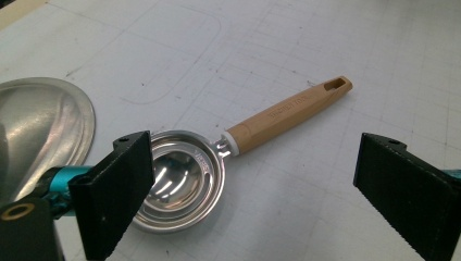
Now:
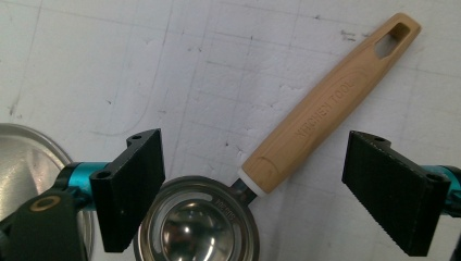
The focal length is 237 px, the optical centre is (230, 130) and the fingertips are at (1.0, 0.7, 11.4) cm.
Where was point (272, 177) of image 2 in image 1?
[245, 136]
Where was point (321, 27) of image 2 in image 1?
[295, 76]
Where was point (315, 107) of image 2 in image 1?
[283, 104]
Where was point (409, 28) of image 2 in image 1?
[345, 82]
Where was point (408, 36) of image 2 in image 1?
[344, 85]
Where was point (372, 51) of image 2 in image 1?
[322, 86]
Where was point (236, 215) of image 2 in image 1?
[210, 167]
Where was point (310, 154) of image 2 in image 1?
[274, 140]
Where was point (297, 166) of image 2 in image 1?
[264, 141]
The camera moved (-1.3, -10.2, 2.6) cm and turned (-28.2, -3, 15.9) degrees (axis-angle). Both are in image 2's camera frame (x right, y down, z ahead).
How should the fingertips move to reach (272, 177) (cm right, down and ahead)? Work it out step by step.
Same point in image 1: (245, 136)
Lens distortion: small
Without the rotation = (245, 136) rotated by (28.2, 3, -15.9) degrees = (244, 5)
Parallax in y = 5 - 177 = -172 px
Pixels from centre = 5 - 130 = -125 px
Depth = (focal length * move down - pixels from centre * move ahead) / parallax = (237 * (-10.2) - (-125) * 2.6) / (-172) = (-2417.4 - (-325)) / (-172) = -2092.4 / (-172) = 12.2 cm
Right of the camera = (x - centre x) * depth / focal length = (272 - 230) * 12.2 / 237 = 2.2 cm
Down from the camera = (y - centre y) * depth / focal length = (177 - 130) * 12.2 / 237 = 2.4 cm
From the fingertips = (right, down, depth) - fingertips = (2.2, 2.4, 12.2) - (1.0, 0.7, 11.4) = (1.2, 1.7, 0.8) cm
Between the fingers? no
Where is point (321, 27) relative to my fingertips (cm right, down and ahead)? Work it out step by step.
Same point in image 1: (295, 76)
Lens distortion: small
Without the rotation = (295, 76) rotated by (28.2, 3, -15.9) degrees = (289, -104)
Parallax in y = -104 - 27 = -131 px
Pixels from centre = -104 - 130 = -234 px
Depth = (focal length * move down - pixels from centre * move ahead) / parallax = (237 * (-10.2) - (-234) * 2.6) / (-131) = (-2417.4 - (-608.4)) / (-131) = -1809 / (-131) = 13.8 cm
Right of the camera = (x - centre x) * depth / focal length = (321 - 230) * 13.8 / 237 = 5.3 cm
Down from the camera = (y - centre y) * depth / focal length = (27 - 130) * 13.8 / 237 = -6.0 cm
From the fingertips = (right, down, depth) - fingertips = (5.3, -6.0, 13.8) - (1.0, 0.7, 11.4) = (4.3, -6.7, 2.4) cm
Between the fingers? no
